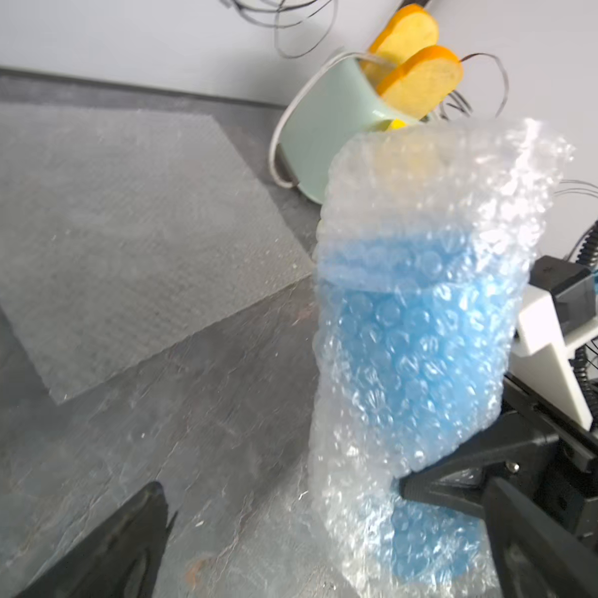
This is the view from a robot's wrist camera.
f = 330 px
Q1. you need to point at the flat bubble wrap sheet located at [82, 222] - up or down in your camera picture?
A1. Up

Q2. Relative to the hand, does the flat bubble wrap sheet fall on the left or right?
A2. Left

Q3. how far forward must the claw go to be level with the flat bubble wrap sheet
(in millimetres)
A3. Around 225 millimeters

